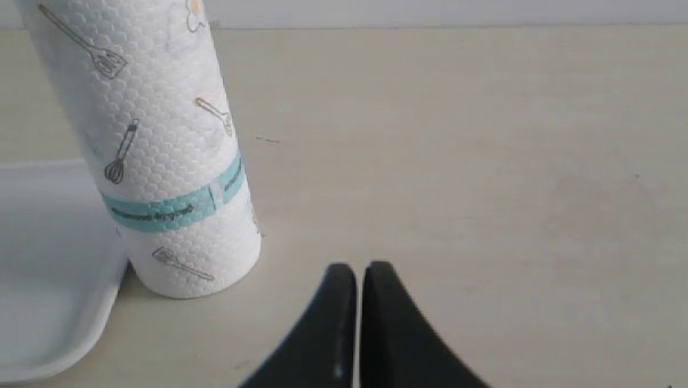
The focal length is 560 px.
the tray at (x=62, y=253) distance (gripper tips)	329 millimeters
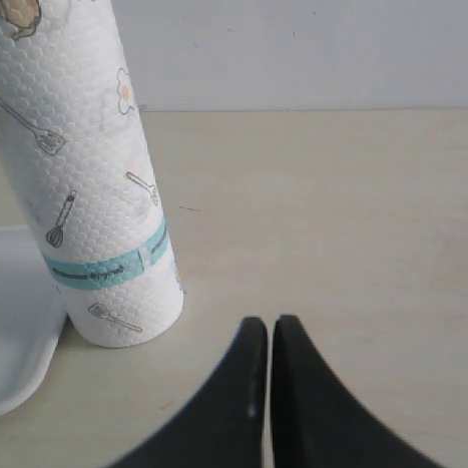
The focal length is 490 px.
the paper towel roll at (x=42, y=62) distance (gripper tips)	185 millimeters
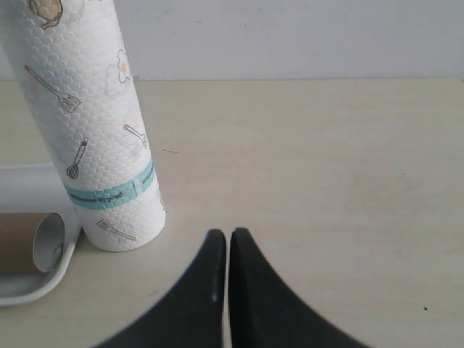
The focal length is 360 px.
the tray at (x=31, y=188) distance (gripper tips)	383 millimeters
